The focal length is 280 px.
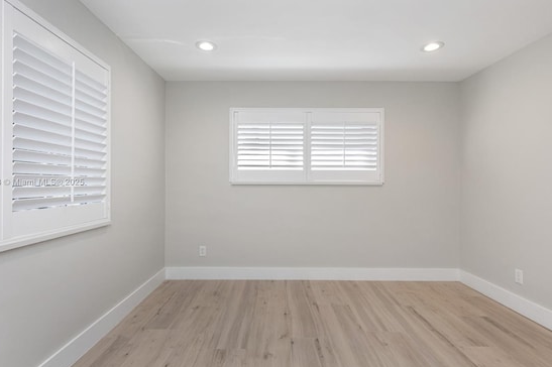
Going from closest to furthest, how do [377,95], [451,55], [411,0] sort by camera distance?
1. [411,0]
2. [451,55]
3. [377,95]

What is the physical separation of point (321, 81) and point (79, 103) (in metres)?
2.58

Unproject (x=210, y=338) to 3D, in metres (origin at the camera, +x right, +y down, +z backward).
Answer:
(-0.51, 1.21, -2.17)

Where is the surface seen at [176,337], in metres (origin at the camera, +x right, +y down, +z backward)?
(-0.78, 1.20, -2.18)

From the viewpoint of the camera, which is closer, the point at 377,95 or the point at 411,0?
the point at 411,0

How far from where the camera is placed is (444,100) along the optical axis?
3.46 metres

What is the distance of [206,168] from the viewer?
3.50 metres

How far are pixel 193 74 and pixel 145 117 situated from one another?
0.76 meters

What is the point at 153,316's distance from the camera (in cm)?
253

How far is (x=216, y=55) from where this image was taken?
274 centimetres

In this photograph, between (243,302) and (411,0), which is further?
(243,302)

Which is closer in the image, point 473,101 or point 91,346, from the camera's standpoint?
point 91,346

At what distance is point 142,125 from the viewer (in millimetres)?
2867

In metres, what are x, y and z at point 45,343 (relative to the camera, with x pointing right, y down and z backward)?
(-1.37, 0.95, -1.66)

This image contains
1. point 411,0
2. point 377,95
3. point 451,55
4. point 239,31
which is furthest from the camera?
point 377,95

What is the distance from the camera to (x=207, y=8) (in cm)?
198

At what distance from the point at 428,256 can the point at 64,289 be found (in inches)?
145

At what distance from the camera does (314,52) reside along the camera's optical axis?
2.67 m

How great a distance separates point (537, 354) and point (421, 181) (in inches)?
76.7

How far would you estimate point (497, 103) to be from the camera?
2870 mm

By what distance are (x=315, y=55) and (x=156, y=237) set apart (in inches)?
104

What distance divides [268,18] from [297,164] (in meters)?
1.74

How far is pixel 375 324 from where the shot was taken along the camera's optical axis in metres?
2.40
